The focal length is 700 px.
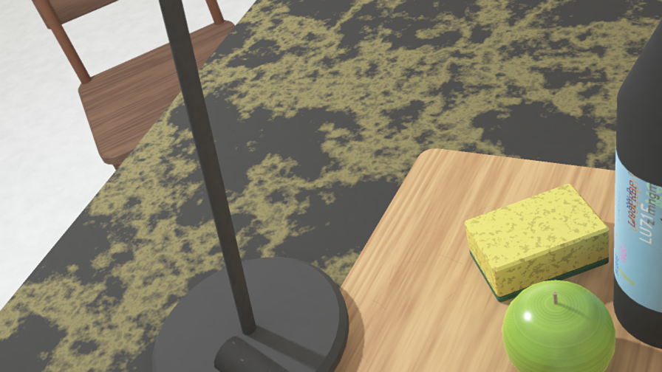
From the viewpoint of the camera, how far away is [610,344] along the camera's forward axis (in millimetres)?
450

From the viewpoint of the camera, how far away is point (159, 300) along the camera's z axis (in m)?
0.642

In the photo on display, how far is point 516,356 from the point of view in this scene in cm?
46.2

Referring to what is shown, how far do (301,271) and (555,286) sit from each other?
0.718 ft

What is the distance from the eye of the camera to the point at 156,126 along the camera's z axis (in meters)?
0.872

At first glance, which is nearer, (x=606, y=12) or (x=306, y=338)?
(x=306, y=338)

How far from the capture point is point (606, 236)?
0.529 m

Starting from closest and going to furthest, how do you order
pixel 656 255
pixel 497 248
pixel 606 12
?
pixel 656 255 → pixel 497 248 → pixel 606 12

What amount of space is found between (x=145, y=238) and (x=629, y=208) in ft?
1.536

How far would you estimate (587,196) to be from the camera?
0.608 metres

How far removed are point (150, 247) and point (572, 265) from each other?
399mm

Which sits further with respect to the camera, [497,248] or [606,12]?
[606,12]

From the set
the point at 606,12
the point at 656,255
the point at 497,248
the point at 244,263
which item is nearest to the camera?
the point at 656,255

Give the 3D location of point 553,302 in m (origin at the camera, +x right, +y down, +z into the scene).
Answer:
(0.143, 0.075, 0.453)

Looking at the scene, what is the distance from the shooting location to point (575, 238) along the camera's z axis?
52.6 cm

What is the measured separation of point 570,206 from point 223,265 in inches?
12.27

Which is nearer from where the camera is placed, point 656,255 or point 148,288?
point 656,255

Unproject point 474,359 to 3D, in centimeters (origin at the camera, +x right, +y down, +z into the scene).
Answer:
(10.5, 12.7, 51.6)

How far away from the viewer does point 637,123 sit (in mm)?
383

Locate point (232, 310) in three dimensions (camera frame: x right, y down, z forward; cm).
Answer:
(-8.2, 10.4, 58.6)

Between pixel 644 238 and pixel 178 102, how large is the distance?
628mm

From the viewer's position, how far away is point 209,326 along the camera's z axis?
0.579m

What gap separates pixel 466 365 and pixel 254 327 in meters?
0.167
